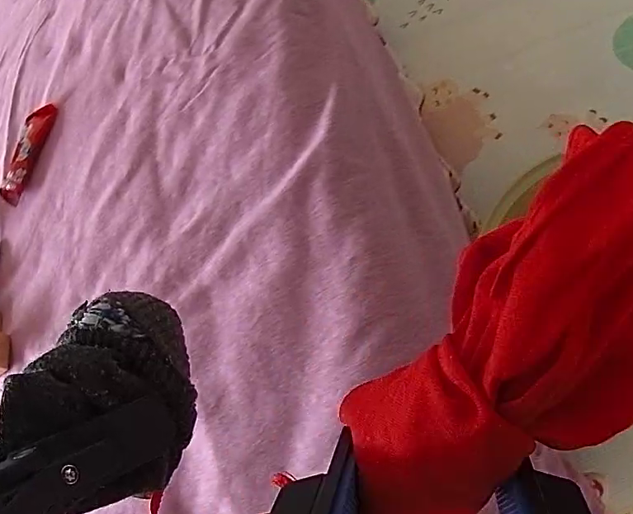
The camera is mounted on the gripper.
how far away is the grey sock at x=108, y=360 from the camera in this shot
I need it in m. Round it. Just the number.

0.14

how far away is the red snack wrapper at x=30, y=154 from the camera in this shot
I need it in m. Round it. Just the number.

0.46

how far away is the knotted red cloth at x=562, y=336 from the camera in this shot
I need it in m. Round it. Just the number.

0.07

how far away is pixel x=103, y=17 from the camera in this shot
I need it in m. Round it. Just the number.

0.48

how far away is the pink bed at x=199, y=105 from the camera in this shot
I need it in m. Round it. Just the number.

0.36

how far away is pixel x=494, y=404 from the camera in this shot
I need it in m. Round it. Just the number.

0.08

